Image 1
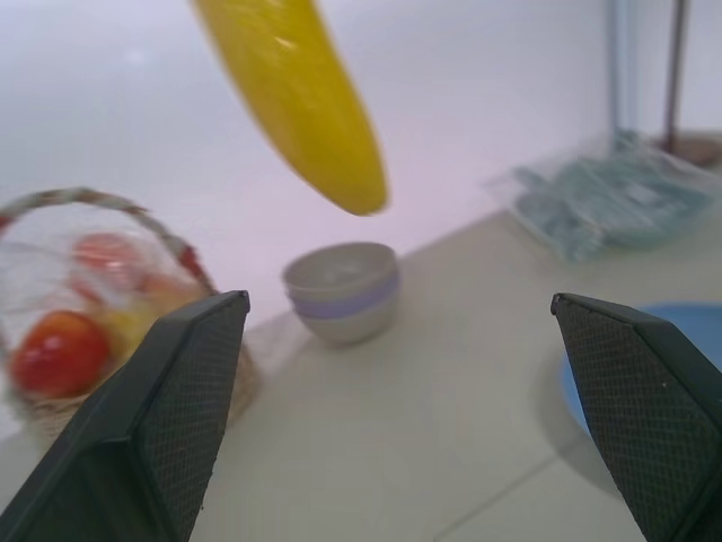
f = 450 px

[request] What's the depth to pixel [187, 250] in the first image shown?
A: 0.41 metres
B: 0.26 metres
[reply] A
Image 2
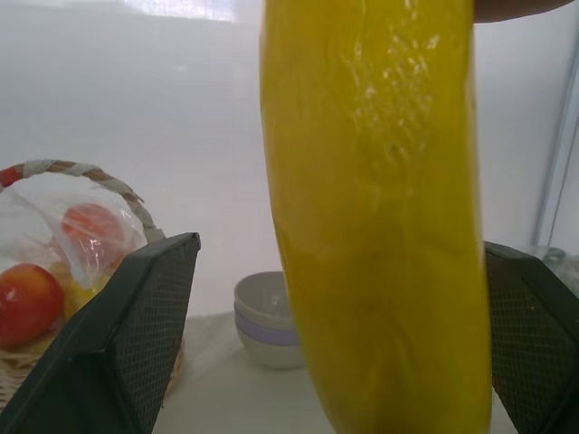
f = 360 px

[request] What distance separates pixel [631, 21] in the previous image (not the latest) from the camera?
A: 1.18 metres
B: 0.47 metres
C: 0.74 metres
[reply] C
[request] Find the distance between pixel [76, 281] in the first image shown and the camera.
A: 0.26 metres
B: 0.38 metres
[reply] B
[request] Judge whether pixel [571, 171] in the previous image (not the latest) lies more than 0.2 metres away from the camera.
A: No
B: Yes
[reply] B
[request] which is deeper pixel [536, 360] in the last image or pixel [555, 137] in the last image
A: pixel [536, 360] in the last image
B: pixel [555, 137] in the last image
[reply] B
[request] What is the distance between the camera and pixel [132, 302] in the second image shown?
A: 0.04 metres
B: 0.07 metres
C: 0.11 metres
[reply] B
